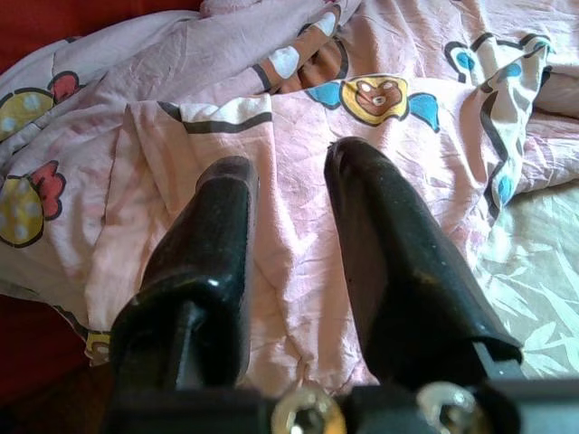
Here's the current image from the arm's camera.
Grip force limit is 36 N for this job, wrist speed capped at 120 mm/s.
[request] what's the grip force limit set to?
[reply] The grip force limit is 36 N.
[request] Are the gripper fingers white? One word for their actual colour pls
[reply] Black
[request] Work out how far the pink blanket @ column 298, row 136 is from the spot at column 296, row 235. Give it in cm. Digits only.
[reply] 8.8
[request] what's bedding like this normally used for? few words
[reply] Covering a bed for sleeping
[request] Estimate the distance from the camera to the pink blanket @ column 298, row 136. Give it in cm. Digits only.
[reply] 30.8
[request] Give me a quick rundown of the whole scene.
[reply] The view looks down past two dark gripper fingers at rumpled pink fabric with cartoon prints. A pale green leaf-patterned fabric shows at the right, and there are red areas along the left side.
